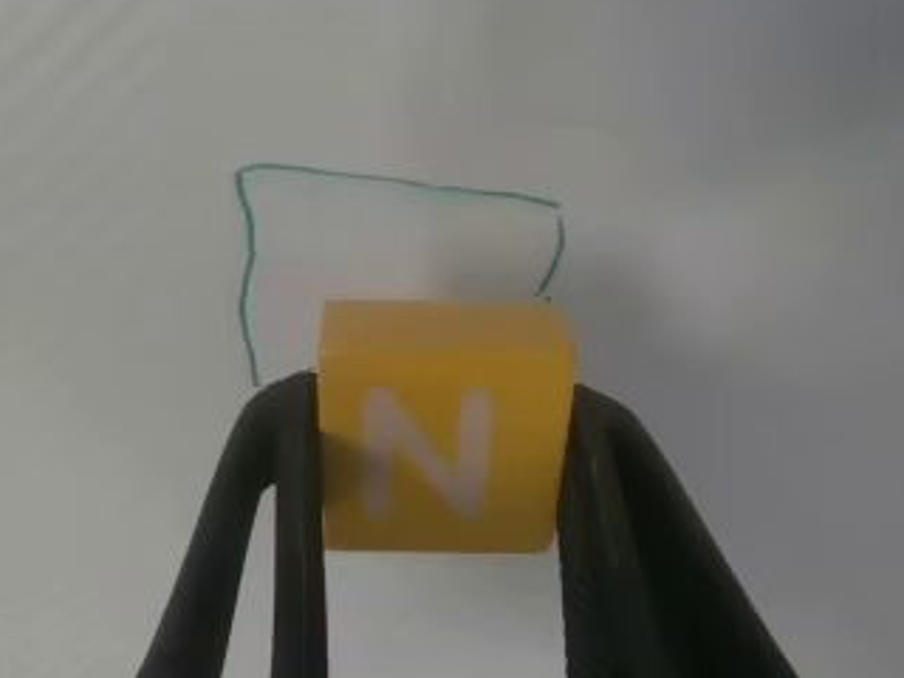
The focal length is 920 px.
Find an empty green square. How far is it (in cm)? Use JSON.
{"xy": [399, 204], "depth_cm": 14.0}
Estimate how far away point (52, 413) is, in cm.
16.3
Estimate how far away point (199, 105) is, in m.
0.13
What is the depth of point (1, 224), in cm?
14.4
